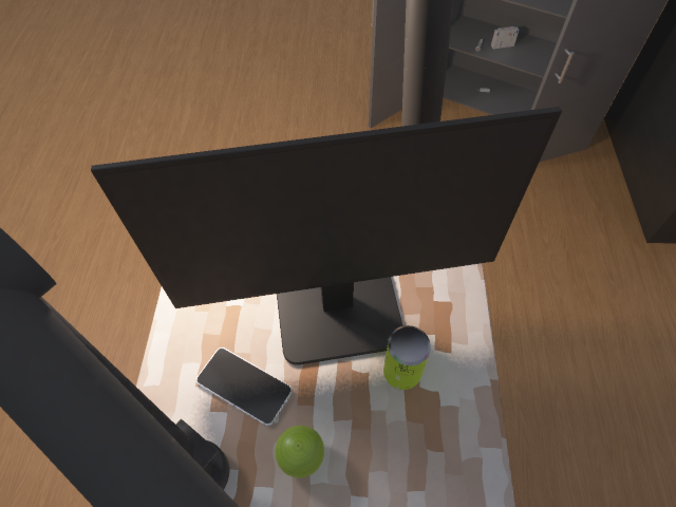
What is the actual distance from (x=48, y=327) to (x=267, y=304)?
2.204 ft

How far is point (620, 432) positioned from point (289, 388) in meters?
1.08

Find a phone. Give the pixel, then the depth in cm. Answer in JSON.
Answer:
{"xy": [244, 386], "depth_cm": 87.8}

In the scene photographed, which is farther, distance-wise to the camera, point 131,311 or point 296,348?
point 131,311

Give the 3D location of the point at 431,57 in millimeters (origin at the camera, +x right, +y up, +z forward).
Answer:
(128, 268, 708)

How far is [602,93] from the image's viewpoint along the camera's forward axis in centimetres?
177.3

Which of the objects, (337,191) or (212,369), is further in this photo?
(212,369)

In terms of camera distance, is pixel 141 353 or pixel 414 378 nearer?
pixel 414 378

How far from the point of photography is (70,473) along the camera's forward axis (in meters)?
0.28

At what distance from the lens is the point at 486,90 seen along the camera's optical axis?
2.20 m

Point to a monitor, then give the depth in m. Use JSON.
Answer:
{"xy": [329, 220], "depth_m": 0.701}

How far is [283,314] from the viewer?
948mm

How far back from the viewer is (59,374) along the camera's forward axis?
0.29m

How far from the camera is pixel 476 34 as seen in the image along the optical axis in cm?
204.3

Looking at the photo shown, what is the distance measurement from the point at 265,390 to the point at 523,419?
913 mm

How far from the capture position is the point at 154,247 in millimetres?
689

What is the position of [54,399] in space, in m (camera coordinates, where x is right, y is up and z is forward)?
(-0.155, -0.080, 0.283)

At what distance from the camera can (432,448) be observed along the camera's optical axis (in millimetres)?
827

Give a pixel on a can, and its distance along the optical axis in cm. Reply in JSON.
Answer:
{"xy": [406, 357], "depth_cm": 78.2}

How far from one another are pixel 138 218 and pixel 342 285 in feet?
1.20
